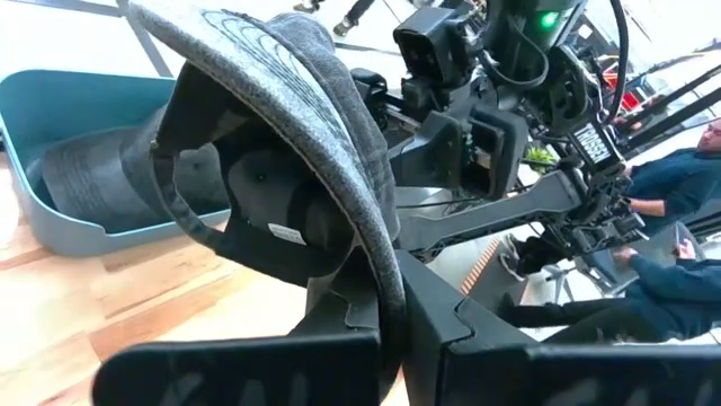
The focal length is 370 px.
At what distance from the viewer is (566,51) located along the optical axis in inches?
12.27

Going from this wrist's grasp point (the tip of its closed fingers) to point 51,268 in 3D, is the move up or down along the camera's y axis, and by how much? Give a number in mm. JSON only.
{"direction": "down", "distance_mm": 50}

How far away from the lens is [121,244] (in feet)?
1.357

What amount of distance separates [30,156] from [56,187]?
8.3 centimetres

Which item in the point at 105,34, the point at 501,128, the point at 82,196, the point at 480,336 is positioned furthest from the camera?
the point at 105,34

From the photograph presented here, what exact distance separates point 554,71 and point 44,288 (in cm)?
55.4

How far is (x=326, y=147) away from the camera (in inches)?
3.01

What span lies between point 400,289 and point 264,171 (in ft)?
0.283

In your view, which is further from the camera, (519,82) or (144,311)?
(144,311)

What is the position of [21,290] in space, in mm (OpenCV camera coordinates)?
(-351, 87, 372)

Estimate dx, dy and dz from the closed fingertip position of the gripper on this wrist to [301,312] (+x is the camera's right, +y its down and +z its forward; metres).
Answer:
(-0.108, 0.150, 0.467)

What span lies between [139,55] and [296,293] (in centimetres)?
179.0

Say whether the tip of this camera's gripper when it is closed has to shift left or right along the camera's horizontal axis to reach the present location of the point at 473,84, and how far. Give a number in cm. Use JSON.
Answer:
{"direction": "right", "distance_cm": 8.4}

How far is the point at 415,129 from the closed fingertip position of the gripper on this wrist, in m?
0.220

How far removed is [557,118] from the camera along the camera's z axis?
34.8cm

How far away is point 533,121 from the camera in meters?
0.354

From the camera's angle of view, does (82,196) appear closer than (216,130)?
No

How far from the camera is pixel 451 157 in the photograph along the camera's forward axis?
0.271 metres

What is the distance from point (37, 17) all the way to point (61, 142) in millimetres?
1630

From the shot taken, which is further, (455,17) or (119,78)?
(119,78)

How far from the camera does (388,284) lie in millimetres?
81

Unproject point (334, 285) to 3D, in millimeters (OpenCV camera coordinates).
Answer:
(-6, 17, 79)

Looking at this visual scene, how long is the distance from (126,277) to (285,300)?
21.9 cm

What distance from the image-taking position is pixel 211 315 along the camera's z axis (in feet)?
1.587

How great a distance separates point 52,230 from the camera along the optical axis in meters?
0.348

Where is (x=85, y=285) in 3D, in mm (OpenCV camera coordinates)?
(-315, 90, 409)

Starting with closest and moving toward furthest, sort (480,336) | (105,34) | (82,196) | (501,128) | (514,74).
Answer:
1. (480,336)
2. (501,128)
3. (514,74)
4. (82,196)
5. (105,34)
